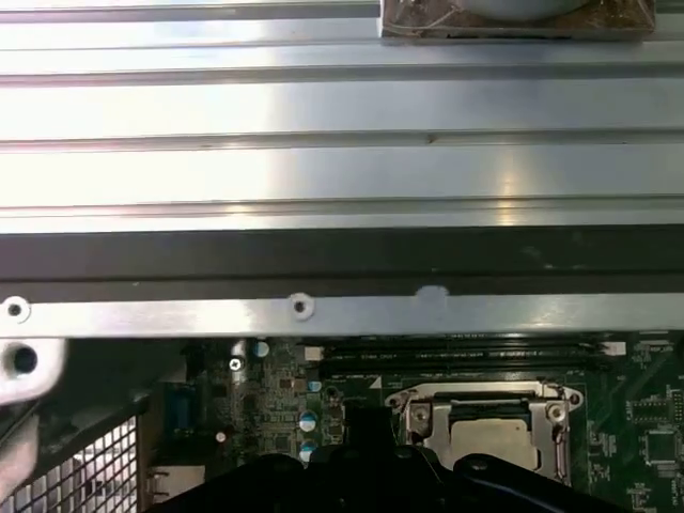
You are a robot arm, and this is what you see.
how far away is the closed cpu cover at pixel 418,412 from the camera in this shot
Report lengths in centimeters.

21.5 cm

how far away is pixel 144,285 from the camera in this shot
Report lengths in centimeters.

7.3 cm

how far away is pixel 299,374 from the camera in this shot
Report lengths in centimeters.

22.0 cm

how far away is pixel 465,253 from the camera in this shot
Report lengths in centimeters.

7.3 cm

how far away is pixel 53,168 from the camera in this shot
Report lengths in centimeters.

24.9 cm

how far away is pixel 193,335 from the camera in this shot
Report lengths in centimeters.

7.4 cm

